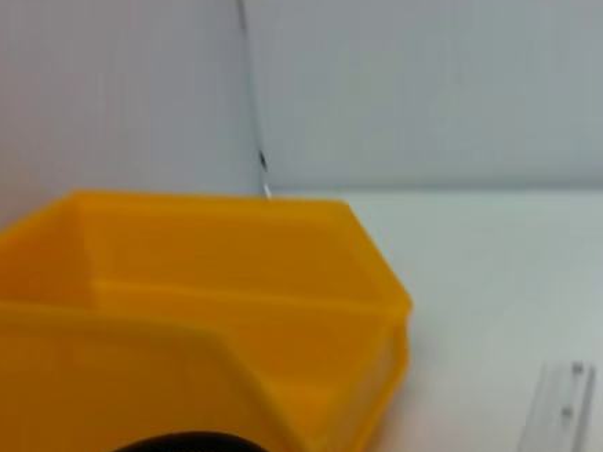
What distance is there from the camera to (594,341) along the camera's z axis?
0.51 m

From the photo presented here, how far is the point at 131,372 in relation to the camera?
371 mm

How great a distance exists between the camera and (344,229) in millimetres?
447

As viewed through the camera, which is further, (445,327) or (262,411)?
(445,327)

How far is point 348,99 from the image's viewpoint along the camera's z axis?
0.79 m

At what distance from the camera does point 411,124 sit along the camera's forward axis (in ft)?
2.55

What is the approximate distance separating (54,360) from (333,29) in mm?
466

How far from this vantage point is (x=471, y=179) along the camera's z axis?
0.78 metres

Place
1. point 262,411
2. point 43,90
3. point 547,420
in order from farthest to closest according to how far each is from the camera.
1. point 43,90
2. point 547,420
3. point 262,411

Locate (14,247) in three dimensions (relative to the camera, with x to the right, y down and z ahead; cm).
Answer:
(-15.7, 1.2, 47.1)

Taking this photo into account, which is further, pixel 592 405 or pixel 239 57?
pixel 239 57

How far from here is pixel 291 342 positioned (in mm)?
483

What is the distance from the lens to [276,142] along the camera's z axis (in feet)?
2.72

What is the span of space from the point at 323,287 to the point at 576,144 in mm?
369

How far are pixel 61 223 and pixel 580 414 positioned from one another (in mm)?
311

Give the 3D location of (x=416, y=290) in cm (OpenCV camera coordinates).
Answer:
(8.2, 4.6, 60.1)

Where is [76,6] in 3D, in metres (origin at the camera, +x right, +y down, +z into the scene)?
(-0.142, -0.140, 0.545)

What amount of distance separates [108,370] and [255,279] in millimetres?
125

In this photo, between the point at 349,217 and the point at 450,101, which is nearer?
the point at 349,217

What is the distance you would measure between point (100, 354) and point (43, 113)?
20.0cm

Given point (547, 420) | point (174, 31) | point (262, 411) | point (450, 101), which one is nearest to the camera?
point (262, 411)

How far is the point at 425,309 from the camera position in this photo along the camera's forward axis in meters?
0.57

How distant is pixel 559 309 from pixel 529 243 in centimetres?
11.0
